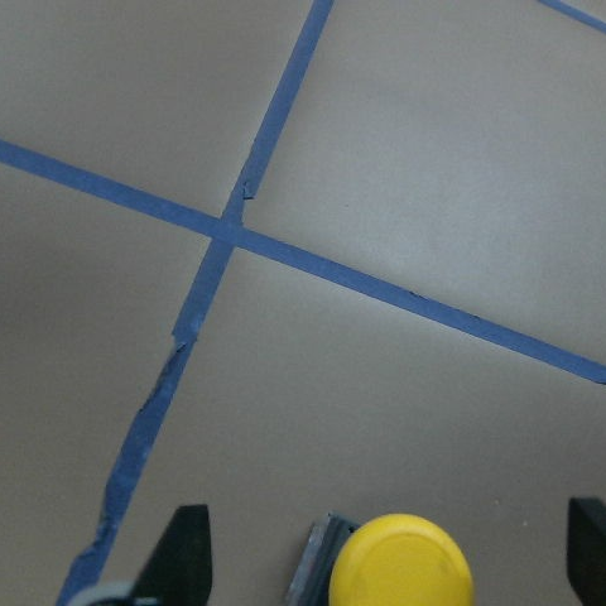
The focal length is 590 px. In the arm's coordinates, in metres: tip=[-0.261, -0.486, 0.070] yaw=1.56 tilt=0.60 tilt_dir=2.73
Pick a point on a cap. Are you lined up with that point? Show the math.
Cap: pixel (390, 558)
Where the gripper would land, going straight down: (384, 514)
Gap right in the image: about -0.001 m
Gap up in the image: about -0.012 m
Image right, in the arm's axes = (cos(yaw), sin(yaw)) = (cos(1.56), sin(1.56)) = (0.011, 1.000)
Image up, in the arm's axes = (-sin(yaw), cos(yaw)) = (-1.000, 0.011)
Move = gap right * image right + gap up * image up = -0.001 * (0.011, 1.000) + (-0.012) * (-1.000, 0.011) = (0.012, -0.001) m
New position = tip + move = (-0.261, -0.486) + (0.012, -0.001) = (-0.249, -0.487) m
Distance to move = sqrt(0.012^2 + (-0.001)^2) = 0.012 m
Lined up (within 0.02 m)? 0.012 < 0.02, so yes
